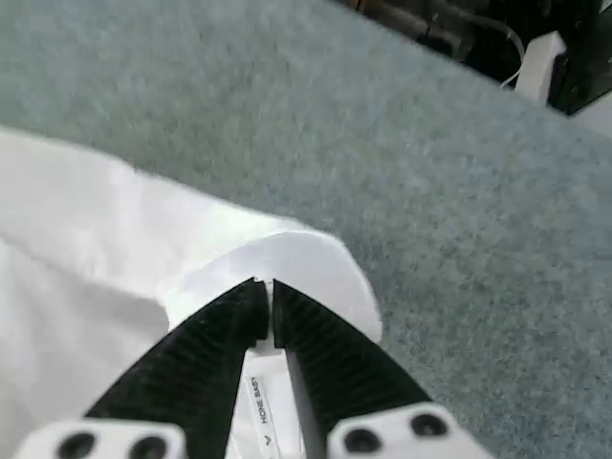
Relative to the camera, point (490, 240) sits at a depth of 11.9 inches.
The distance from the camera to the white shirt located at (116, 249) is 10.7 inches.
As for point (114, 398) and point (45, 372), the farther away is point (45, 372).
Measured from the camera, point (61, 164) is 11.9 inches away.
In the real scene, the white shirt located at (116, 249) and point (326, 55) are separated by 8.0 inches, point to point.
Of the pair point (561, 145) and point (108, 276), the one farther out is point (561, 145).
